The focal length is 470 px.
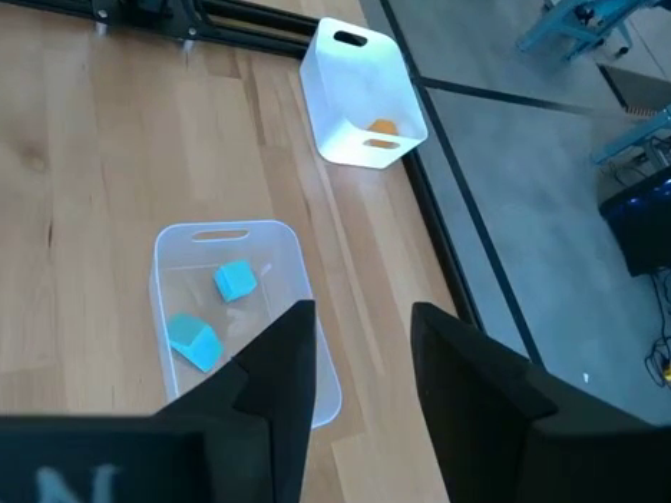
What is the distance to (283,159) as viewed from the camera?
610 mm

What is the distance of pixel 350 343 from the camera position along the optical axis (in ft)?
1.778

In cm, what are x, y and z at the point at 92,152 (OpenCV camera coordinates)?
(-26.0, -10.6, 48.0)

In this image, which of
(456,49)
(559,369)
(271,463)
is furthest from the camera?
(456,49)

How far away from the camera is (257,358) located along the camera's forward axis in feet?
0.248

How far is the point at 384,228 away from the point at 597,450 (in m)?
0.604

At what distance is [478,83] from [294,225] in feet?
8.411

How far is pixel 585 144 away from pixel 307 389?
11.646 ft

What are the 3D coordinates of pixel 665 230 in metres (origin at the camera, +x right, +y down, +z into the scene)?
(1.782, -0.117, 2.552)

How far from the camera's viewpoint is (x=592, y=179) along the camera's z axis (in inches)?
116.58

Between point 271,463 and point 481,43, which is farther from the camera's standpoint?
point 481,43

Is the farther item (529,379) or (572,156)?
(572,156)

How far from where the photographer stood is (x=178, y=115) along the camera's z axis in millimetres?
556

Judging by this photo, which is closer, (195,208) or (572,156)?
(195,208)

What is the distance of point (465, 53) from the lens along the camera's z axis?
9.386ft

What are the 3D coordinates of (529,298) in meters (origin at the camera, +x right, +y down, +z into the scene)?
(0.890, 0.217, 2.161)

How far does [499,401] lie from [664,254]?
9.978 ft

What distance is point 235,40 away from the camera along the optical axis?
2.118ft

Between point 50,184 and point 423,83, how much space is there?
2339 millimetres

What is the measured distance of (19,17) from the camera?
19.77 inches

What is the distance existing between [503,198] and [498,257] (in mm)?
395

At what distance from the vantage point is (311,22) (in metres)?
0.727

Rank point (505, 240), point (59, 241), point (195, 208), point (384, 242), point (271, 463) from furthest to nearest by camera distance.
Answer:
point (505, 240)
point (384, 242)
point (195, 208)
point (59, 241)
point (271, 463)
